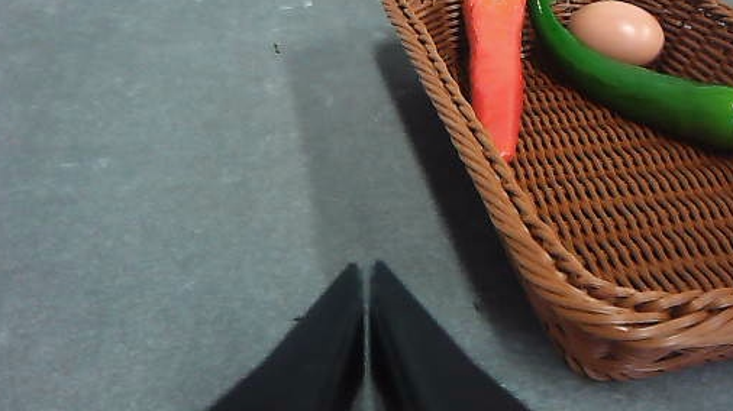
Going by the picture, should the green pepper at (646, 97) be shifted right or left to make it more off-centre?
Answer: right
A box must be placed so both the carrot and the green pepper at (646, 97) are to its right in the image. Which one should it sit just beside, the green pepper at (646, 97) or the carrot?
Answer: the carrot
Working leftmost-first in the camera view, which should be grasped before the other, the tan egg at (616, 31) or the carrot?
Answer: the carrot
